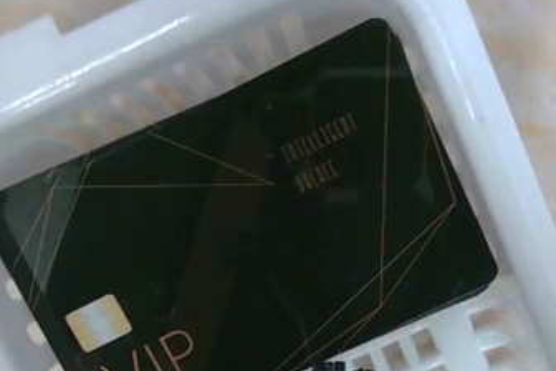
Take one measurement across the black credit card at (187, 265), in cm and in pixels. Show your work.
True span ≈ 8.4 cm
Endpoints: (44, 332), (442, 148)
Span in the image = √((442 - 44)² + (332 - 148)²) = 438 px
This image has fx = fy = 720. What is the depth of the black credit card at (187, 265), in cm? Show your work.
Distance = focal length · true span / span in the image = 720 · 8.4 / 438 = 13.8 cm
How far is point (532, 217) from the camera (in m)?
0.12
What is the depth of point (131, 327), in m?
0.14
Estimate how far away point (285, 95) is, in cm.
13.1
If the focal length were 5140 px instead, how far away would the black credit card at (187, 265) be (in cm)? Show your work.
Distance = focal length · true span / span in the image = 5140 · 8.4 / 438 = 98.6 cm
